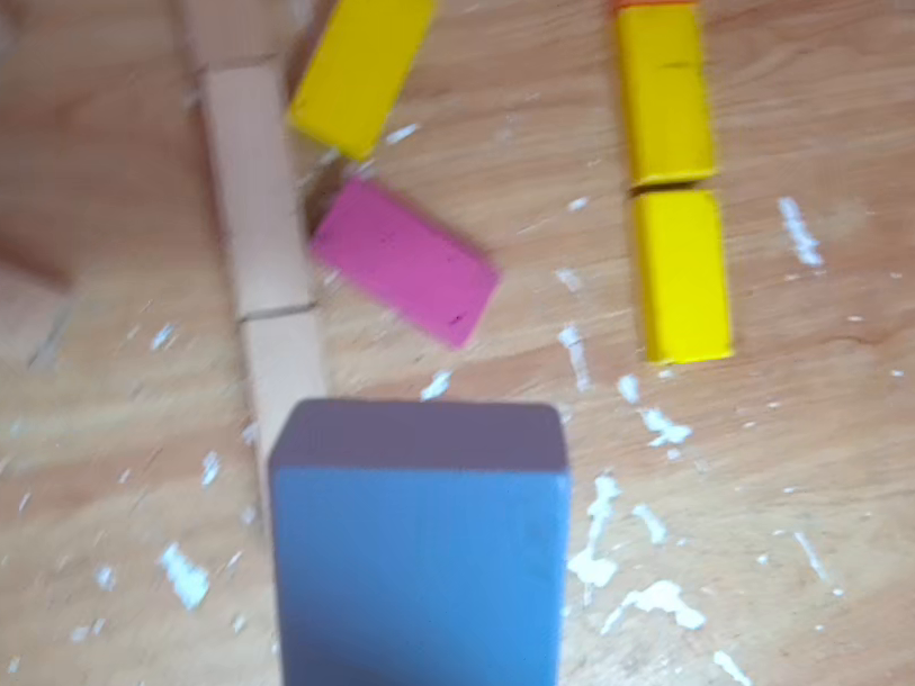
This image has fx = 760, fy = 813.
Q1. Suppose the left side of the image were blacked out. Would the short yellow block at pixel 658,32 be hidden?
A1. no

Q2. If I poke the right side of the short yellow block at pixel 658,32, as seen in the image, does it move closer to the magenta block at pixel 388,251?
A2. yes

